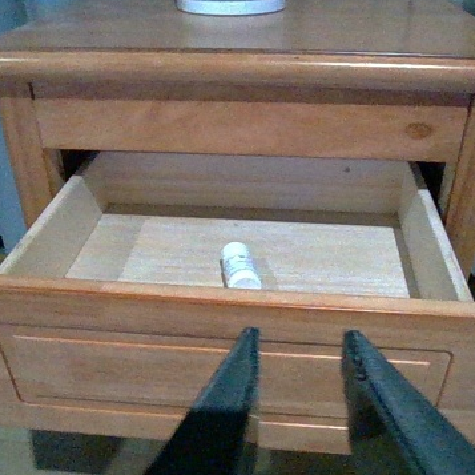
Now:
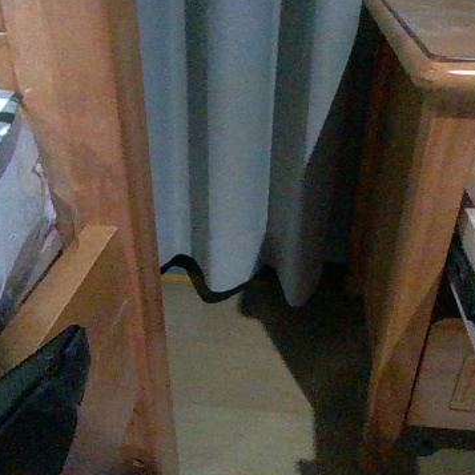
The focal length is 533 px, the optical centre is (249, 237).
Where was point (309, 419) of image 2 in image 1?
hidden
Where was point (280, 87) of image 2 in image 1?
hidden
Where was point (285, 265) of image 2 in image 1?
hidden
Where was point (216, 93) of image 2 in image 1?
hidden
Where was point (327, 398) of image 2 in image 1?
hidden
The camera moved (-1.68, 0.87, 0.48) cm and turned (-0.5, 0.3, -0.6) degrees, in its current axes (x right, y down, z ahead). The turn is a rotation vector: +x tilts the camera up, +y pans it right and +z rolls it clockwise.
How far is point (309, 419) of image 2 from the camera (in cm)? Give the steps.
In image 1: hidden, so can't triangulate
Estimated depth ≈ 70.6 cm
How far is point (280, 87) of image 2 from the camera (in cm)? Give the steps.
In image 1: hidden, so can't triangulate
Estimated depth ≈ 76.0 cm
